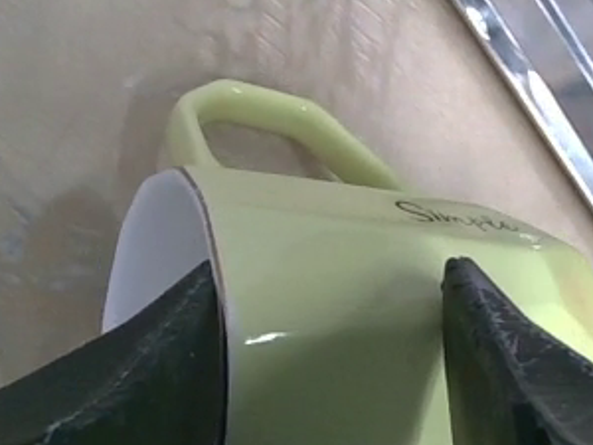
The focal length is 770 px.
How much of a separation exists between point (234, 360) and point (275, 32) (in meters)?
0.131

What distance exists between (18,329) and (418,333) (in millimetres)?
104

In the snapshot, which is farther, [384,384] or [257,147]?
[257,147]

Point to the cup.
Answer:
[528,281]

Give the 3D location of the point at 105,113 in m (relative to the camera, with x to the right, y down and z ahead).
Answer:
(-0.050, -0.029, 0.207)

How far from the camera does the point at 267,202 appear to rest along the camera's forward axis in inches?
5.60

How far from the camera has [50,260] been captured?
0.200 metres

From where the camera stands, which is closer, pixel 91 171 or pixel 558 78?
pixel 91 171

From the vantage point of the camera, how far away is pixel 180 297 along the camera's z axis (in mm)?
124

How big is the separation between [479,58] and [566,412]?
0.199 meters

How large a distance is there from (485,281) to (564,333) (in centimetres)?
4.7

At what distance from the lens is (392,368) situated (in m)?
0.138

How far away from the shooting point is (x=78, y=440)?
0.243 ft

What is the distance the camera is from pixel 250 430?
0.409ft

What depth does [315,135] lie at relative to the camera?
0.227 metres

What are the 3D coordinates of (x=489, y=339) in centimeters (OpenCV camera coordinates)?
(2.6, 1.5, 10.2)

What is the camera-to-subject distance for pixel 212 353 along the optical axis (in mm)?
128

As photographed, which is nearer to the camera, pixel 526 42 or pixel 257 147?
pixel 257 147
